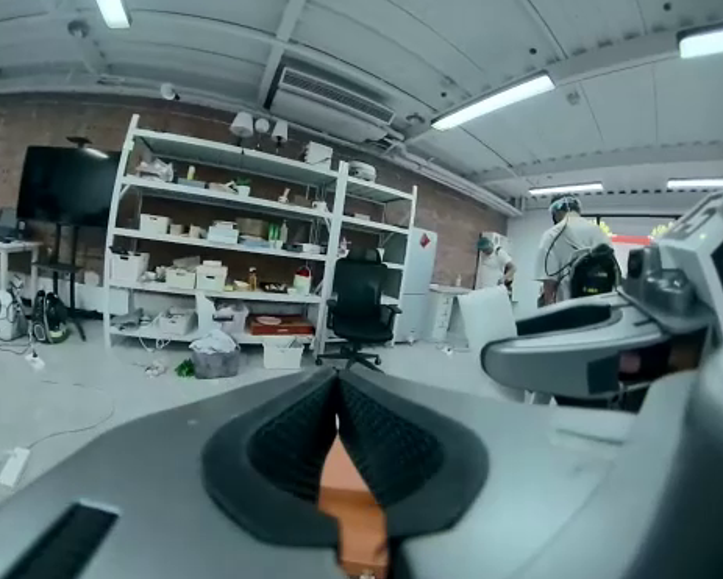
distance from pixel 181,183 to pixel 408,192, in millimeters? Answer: 2988
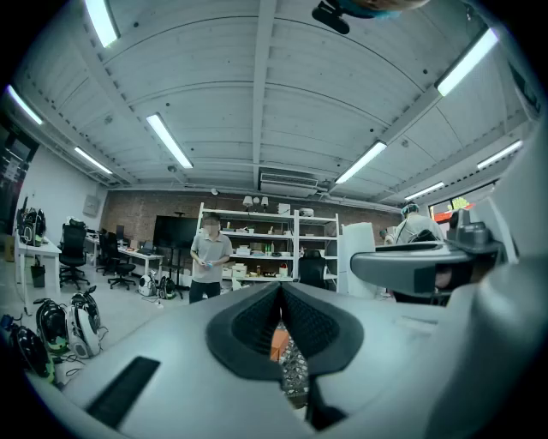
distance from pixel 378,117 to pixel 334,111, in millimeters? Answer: 648
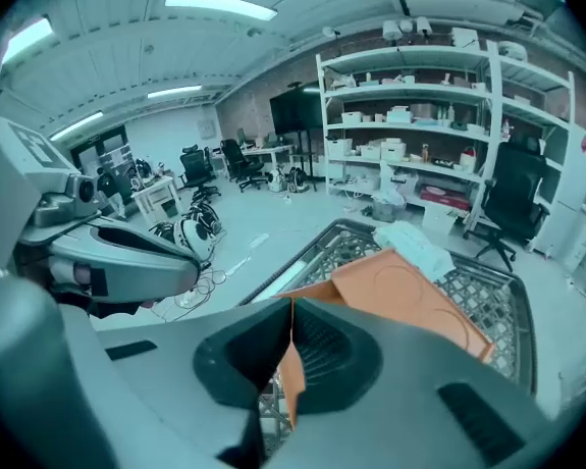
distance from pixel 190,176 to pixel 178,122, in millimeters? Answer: 2751
